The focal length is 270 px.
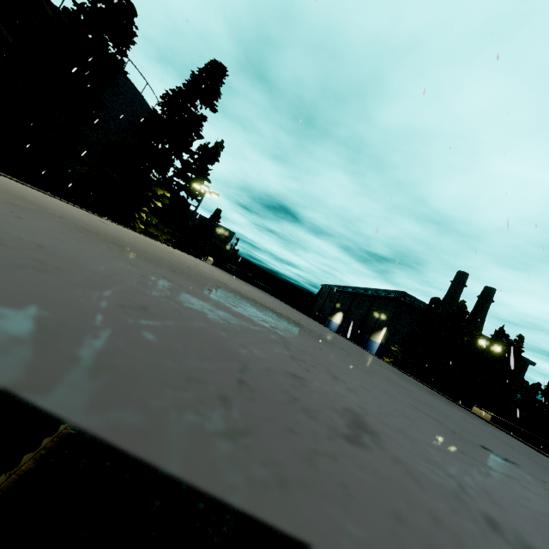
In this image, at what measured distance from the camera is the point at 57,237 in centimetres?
44

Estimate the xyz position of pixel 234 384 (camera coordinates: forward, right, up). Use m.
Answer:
(0.21, -0.03, -0.08)

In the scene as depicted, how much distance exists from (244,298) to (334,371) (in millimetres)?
802

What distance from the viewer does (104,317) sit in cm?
21

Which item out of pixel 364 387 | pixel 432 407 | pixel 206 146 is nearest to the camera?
pixel 364 387

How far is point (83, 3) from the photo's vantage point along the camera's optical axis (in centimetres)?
1124

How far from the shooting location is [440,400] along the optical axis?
3.70 ft

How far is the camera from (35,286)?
21cm

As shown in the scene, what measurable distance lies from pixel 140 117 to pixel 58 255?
26126 millimetres

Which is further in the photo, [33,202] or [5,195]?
[33,202]

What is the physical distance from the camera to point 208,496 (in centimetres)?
343

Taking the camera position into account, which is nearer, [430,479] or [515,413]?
[430,479]

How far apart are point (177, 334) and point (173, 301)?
0.15 m

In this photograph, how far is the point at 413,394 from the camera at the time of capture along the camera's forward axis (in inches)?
32.5

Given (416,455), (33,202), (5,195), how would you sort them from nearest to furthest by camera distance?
(416,455) → (5,195) → (33,202)

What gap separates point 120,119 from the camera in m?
21.4

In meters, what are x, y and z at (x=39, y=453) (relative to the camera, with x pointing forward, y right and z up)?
(2.90, -2.48, -1.89)

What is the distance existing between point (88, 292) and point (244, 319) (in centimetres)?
36

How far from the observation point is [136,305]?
0.94 feet

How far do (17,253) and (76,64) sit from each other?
56.4ft

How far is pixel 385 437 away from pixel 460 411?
42.5 inches

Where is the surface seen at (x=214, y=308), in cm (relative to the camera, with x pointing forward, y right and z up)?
(53, -11, -7)

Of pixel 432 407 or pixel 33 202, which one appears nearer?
pixel 432 407
